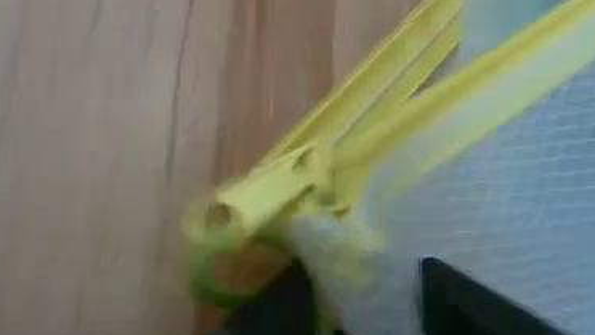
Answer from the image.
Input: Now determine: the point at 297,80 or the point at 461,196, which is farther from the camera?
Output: The point at 297,80
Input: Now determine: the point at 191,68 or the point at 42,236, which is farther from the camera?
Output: The point at 191,68
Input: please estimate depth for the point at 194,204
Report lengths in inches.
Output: 4 in
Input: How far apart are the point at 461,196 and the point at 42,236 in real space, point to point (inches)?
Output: 3 in
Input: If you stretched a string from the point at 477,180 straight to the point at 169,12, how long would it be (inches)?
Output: 3 in
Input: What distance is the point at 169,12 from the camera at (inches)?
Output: 4 in
